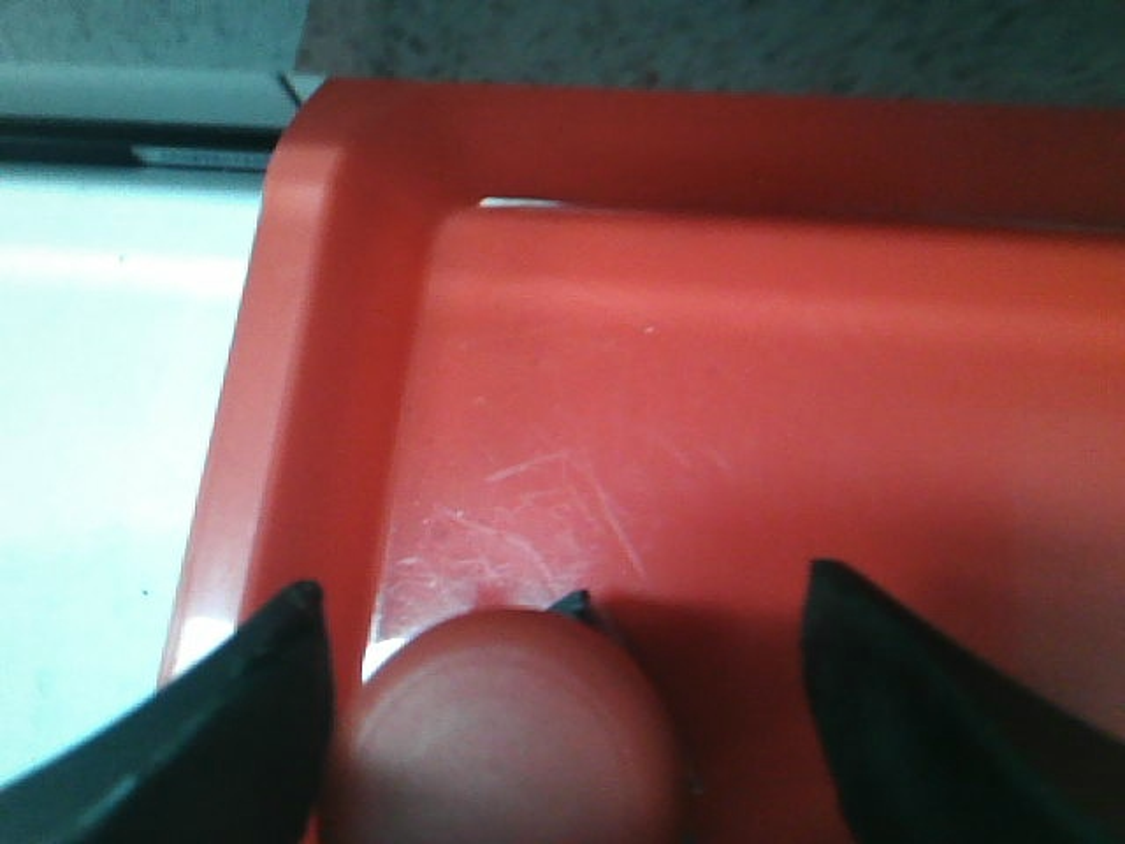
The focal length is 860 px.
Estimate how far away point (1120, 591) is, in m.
0.155
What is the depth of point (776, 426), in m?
0.170
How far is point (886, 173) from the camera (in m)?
0.158
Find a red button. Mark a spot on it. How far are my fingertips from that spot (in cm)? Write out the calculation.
Where the fingertips would meet: pixel (578, 639), depth ≈ 11.7 cm
Red button: pixel (519, 728), depth ≈ 8.8 cm
Ahead = object depth − fingertip depth = 8.8 − 11.7 = -2.9 cm
Right of the fingertips ≈ -0.7 cm
Down from the fingertips ≈ 0.1 cm
Total distance = √(ahead² + right² + down²) = √((-2.9)² + (-0.7)² + 0.1²) = 3.0 cm
